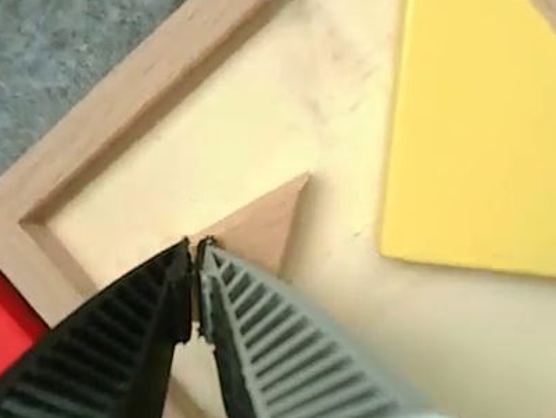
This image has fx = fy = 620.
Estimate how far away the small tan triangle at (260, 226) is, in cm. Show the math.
True size ≈ 1.3 cm
Edge pixels: (248, 205), (280, 261)
Size in the image = sqrt((280 - 248)^2 + (261 - 205)^2) = 64 px
Distance from the camera = focal length * true size / size in the image = 620 * 1.3 / 64 = 12.6 cm
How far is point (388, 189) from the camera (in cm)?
11.8
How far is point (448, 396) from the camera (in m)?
0.130
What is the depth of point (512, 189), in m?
0.115
